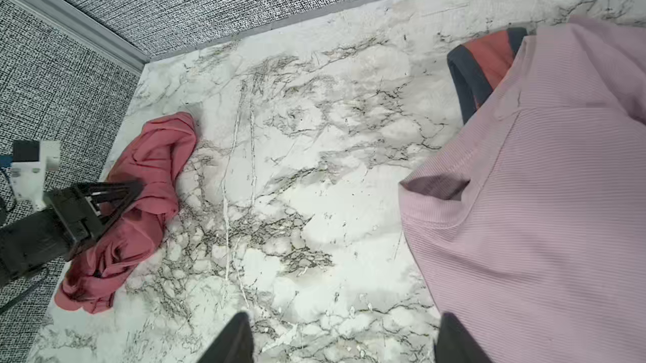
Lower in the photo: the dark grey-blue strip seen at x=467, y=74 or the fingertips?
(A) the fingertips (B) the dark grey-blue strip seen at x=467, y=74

(A) the fingertips

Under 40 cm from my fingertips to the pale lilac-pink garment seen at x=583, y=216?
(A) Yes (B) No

(A) Yes

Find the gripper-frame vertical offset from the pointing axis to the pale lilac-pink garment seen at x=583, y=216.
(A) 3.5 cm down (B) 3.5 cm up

(A) 3.5 cm down

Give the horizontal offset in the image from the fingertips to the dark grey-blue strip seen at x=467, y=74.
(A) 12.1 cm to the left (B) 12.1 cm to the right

(B) 12.1 cm to the right

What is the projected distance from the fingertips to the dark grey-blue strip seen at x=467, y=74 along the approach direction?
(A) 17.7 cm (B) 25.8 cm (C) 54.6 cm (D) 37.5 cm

(B) 25.8 cm

